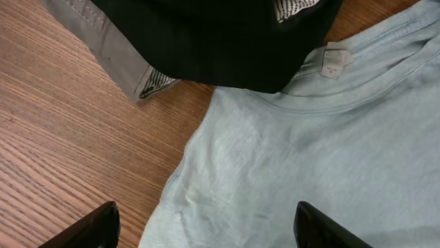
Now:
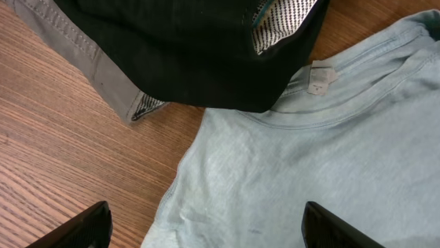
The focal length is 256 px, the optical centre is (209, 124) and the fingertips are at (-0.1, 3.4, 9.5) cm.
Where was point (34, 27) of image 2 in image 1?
out of view
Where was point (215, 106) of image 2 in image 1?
[227, 85]
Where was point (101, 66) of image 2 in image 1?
[109, 40]
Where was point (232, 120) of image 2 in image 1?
[241, 102]
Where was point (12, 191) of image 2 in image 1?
[17, 169]
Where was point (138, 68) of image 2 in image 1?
[148, 41]
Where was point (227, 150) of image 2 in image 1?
[235, 133]
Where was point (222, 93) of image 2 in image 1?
[235, 70]
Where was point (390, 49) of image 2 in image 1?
[409, 32]
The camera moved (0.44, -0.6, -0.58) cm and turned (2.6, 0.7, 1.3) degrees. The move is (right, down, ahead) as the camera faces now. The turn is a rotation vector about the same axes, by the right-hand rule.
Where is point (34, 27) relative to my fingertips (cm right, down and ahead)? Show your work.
Match in image 1: out of view, so can't triangulate
Estimated depth ≈ 16.1 cm
Right of the camera = (x − centre x) × depth / focal length = (34 − 209) × 16.1 / 256 = -11.0 cm
Down from the camera = (y − centre y) × depth / focal length = (27 − 124) × 16.1 / 256 = -6.1 cm
Offset = (right, down, depth) − fingertips = (-11.0, -6.1, 16.1) − (-0.1, 3.4, 9.5) = (-10.9, -9.5, 6.6) cm
Between the fingers? no
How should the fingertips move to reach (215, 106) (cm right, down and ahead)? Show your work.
Match in image 1: (227, 85)
Lens distortion: small
With the camera's turn undone = (227, 85) rotated by (-2.6, -0.7, -1.3) degrees = (223, 96)
Disparity in y = 96 − 106 = -10 px
Pixels from centre = 96 − 124 = -28 px
Depth = (focal length × move down − pixels from centre × move ahead) / disparity = (256 × (-0.6) − (-28) × (-0.58)) / (-10) = (-153.6 − 16.24) / (-10) = -169.84 / (-10) = 17.0 cm
Right of the camera = (x − centre x) × depth / focal length = (215 − 209) × 17.0 / 256 = 0.4 cm
Down from the camera = (y − centre y) × depth / focal length = (106 − 124) × 17.0 / 256 = -1.2 cm
Offset = (right, down, depth) − fingertips = (0.4, -1.2, 17.0) − (-0.1, 3.4, 9.5) = (0.5, -4.6, 7.5) cm
Between the fingers? no
